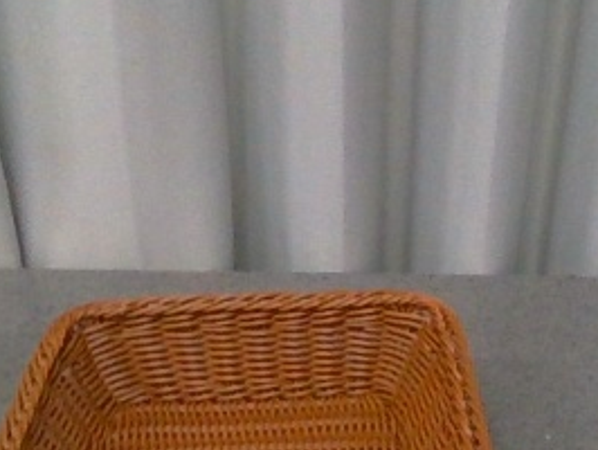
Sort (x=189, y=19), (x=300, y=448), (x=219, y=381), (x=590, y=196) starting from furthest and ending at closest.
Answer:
(x=590, y=196), (x=189, y=19), (x=219, y=381), (x=300, y=448)

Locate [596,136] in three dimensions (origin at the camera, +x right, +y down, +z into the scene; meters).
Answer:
(0.224, -0.066, 0.668)

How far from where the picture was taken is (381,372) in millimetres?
548

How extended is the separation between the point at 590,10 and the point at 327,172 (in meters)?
0.222

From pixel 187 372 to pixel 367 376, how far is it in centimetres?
11.0

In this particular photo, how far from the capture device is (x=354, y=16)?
63.0 cm

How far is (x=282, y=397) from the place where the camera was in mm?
547

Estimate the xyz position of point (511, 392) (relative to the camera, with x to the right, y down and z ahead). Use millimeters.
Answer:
(135, 106, 557)

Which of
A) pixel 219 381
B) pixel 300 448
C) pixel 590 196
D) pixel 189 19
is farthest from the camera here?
pixel 590 196

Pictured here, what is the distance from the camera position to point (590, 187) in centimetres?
68.5

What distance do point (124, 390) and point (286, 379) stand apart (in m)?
0.098

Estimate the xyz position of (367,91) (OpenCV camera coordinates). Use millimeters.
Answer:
(51, -97, 662)

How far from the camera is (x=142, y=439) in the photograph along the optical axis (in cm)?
51.2

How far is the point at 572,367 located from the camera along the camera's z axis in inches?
22.99

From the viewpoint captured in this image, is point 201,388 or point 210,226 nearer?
point 201,388

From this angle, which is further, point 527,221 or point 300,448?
point 527,221

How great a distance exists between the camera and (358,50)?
0.644 meters

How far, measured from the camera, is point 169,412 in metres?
0.536

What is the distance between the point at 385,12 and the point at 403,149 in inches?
4.18

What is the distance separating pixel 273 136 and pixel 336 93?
0.063m

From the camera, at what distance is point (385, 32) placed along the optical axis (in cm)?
65.4

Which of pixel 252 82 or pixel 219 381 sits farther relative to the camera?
pixel 252 82

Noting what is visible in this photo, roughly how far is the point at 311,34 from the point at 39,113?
0.209 meters
